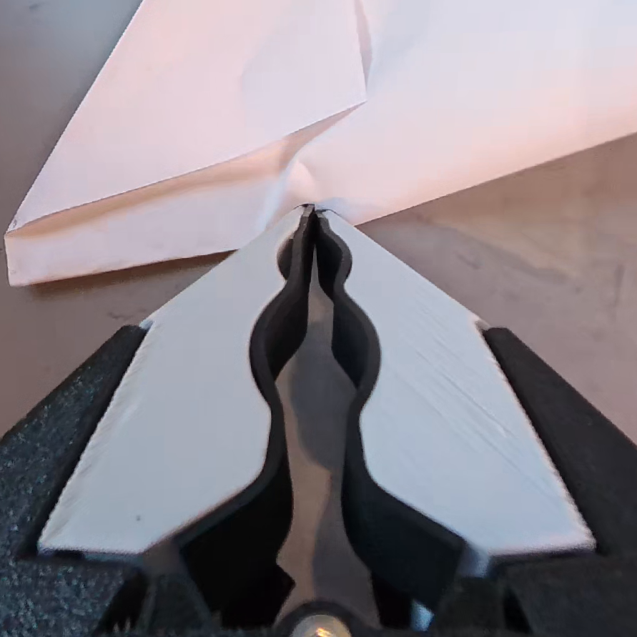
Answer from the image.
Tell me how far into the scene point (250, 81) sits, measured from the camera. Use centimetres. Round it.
16 centimetres.

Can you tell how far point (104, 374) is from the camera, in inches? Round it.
3 inches.

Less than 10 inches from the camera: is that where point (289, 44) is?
Yes.

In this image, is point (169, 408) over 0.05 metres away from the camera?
Yes.

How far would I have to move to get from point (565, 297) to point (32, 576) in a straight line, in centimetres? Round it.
11 centimetres.

